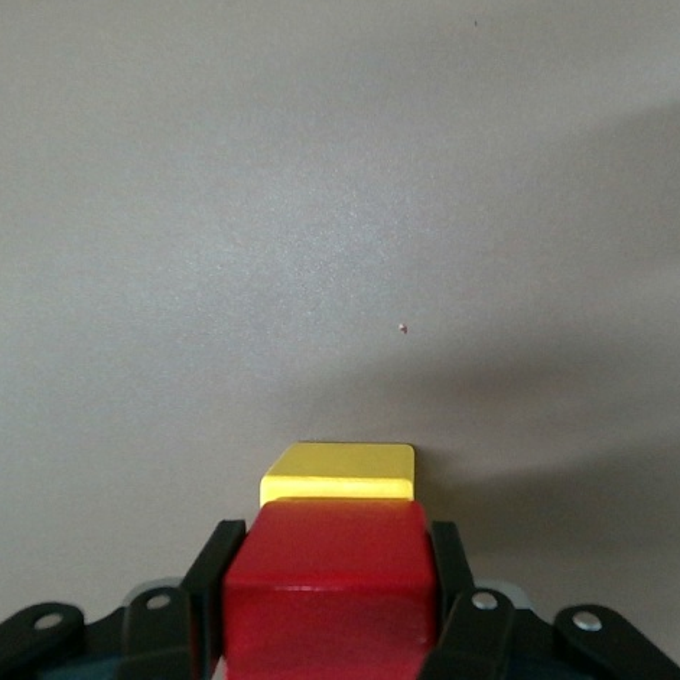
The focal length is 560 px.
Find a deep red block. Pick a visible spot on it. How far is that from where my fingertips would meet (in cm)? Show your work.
Where the fingertips would meet: pixel (336, 551), depth ≈ 16.4 cm
Deep red block: pixel (329, 585), depth ≈ 12.3 cm
Ahead = object depth - fingertip depth = 12.3 - 16.4 = -4.1 cm
Right of the fingertips ≈ 0.1 cm
Down from the fingertips ≈ -0.8 cm
Distance = √(ahead² + right² + down²) = √((-4.1)² + 0.1² + (-0.8)²) = 4.2 cm
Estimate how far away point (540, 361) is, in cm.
21.2
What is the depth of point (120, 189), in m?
0.216
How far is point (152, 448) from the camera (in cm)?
22.4
